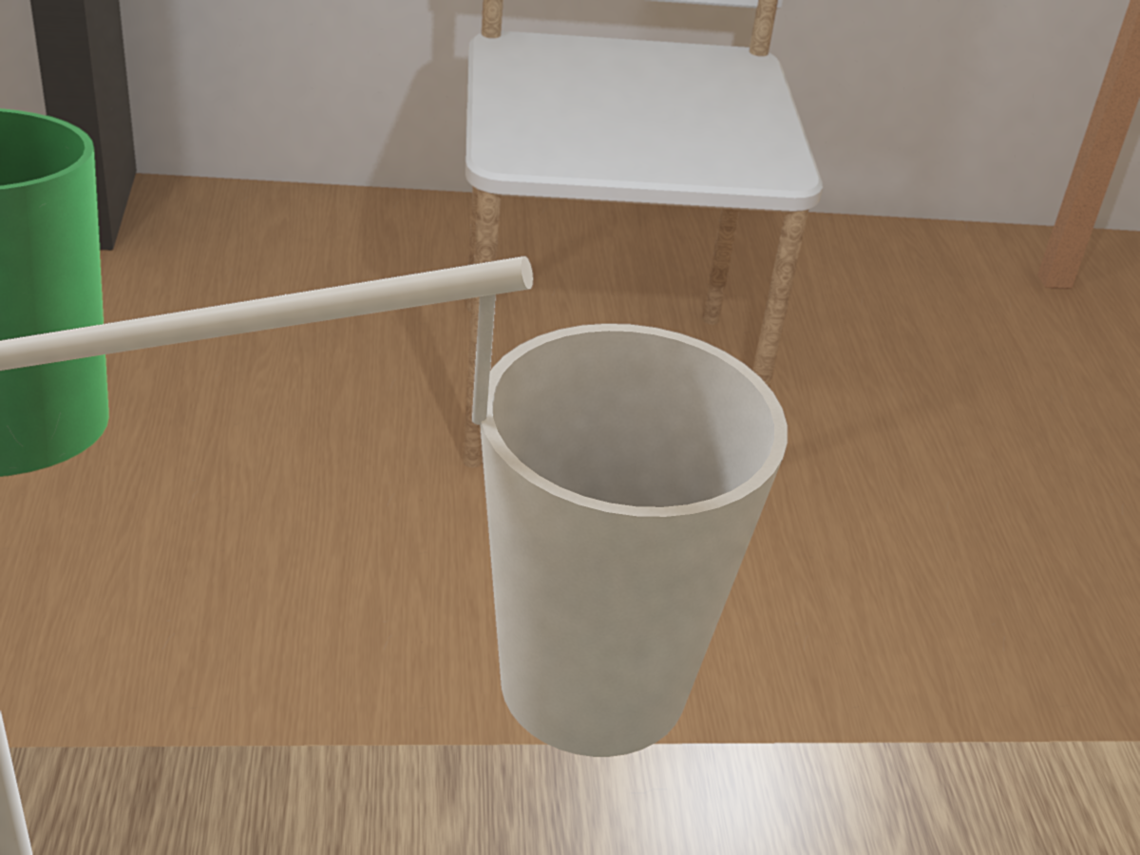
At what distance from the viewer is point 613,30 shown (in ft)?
8.11

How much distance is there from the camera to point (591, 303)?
7.894 ft

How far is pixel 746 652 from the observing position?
183.4 cm

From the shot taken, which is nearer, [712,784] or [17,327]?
[17,327]

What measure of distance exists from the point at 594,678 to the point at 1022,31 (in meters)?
2.39

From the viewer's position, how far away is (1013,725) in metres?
1.78

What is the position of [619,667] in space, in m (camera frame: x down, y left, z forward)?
(0.057, -0.012, 0.353)

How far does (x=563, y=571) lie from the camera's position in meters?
0.33

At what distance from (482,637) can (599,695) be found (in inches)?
57.83

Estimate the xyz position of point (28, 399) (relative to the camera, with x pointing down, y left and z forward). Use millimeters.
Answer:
(-10, 199, 548)

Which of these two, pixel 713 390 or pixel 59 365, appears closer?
pixel 713 390

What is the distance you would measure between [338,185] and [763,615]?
1.19 metres

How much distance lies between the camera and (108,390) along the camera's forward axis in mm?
2121

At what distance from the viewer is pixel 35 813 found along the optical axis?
2.421 ft

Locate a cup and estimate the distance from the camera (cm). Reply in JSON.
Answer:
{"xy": [608, 570], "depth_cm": 32.8}

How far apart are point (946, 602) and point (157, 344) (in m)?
1.72

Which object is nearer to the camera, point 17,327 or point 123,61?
point 17,327

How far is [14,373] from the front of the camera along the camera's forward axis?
54.0 centimetres
